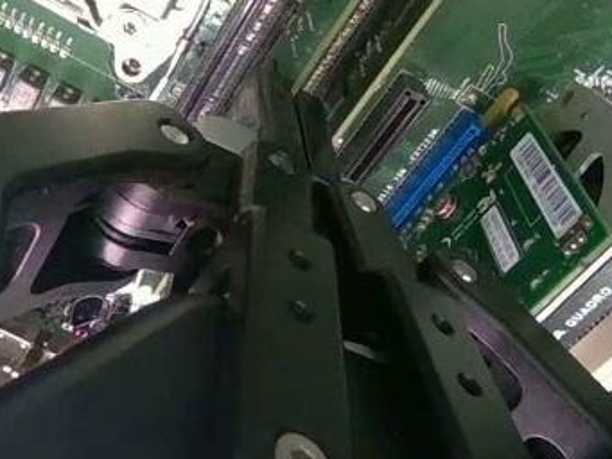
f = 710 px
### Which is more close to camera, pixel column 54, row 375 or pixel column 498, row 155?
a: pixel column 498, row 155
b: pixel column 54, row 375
b

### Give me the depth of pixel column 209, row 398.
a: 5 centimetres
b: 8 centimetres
b

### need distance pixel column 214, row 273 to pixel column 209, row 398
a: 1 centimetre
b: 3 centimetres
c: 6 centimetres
b

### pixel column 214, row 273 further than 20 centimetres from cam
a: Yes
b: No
b

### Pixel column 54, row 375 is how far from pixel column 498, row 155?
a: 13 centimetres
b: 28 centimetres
a

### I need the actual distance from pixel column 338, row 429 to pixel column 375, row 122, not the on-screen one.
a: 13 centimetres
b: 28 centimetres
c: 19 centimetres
a

